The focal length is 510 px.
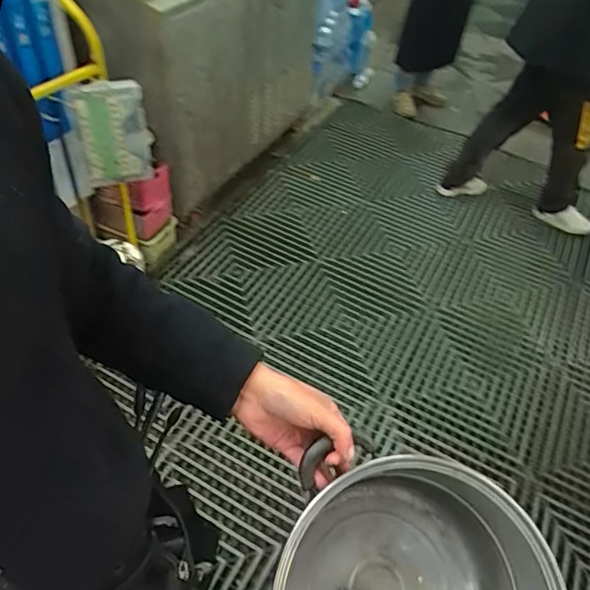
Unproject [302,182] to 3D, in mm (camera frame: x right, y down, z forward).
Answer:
(33, -517, 2355)

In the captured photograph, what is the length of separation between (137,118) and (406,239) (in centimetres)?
133.8

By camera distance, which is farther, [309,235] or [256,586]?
[309,235]

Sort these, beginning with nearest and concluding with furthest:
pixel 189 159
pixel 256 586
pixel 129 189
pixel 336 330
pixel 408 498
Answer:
pixel 408 498
pixel 256 586
pixel 129 189
pixel 189 159
pixel 336 330

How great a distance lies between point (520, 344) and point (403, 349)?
0.474m

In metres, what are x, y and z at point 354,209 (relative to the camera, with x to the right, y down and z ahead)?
(0.271, -0.388, 2.331)

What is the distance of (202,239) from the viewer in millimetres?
2064

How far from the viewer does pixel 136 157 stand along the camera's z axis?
4.740ft

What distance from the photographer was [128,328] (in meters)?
0.522

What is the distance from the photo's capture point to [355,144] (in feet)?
8.213

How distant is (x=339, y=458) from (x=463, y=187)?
213.3 centimetres

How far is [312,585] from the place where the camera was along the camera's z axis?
68.1 centimetres

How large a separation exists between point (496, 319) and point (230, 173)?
1.250 m

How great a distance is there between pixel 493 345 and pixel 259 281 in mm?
962

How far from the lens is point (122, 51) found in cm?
139.8

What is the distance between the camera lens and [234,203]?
2193mm

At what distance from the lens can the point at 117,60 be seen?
1435mm

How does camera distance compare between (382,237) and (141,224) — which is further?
(382,237)

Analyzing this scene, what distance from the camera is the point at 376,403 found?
184.9 cm

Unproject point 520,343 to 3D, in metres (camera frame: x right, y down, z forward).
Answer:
(0.892, 0.193, 2.021)

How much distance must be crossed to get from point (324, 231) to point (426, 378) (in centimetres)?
78.8

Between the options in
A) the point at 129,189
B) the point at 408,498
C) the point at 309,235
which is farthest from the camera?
the point at 309,235

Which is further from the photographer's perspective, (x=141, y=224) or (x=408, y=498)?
(x=141, y=224)
